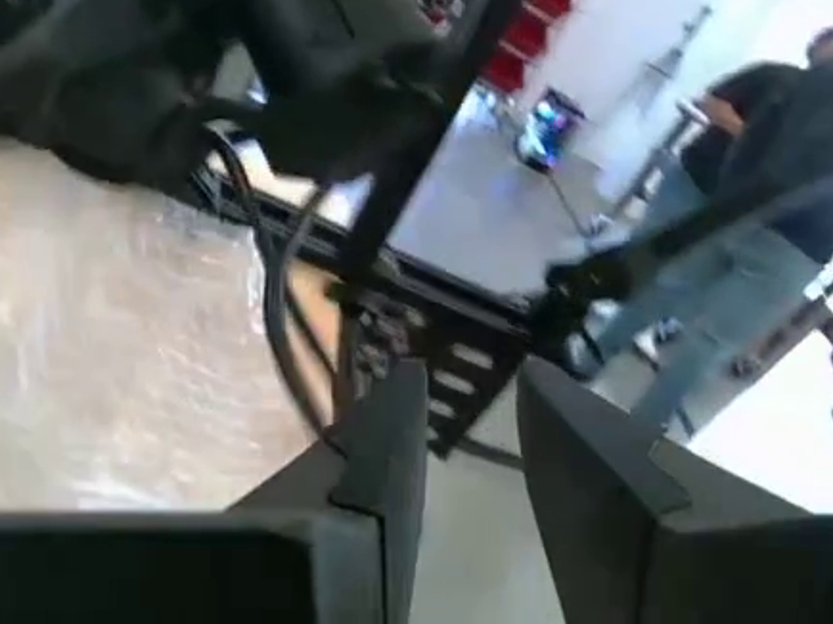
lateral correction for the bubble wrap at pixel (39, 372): left
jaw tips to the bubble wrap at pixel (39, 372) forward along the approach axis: 0.241 meters
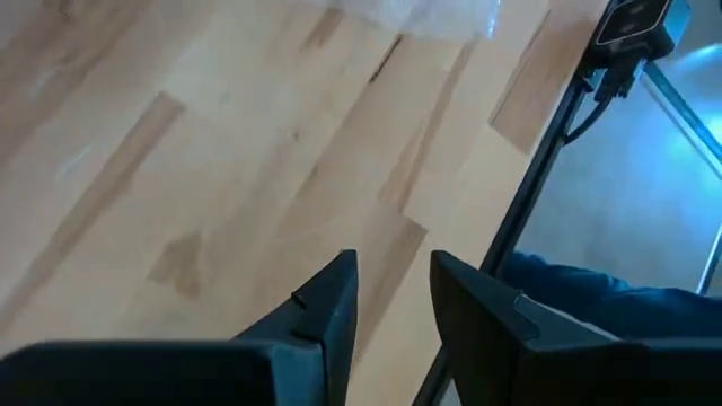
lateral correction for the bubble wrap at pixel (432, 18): right
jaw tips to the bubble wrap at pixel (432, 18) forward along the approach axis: 0.174 meters
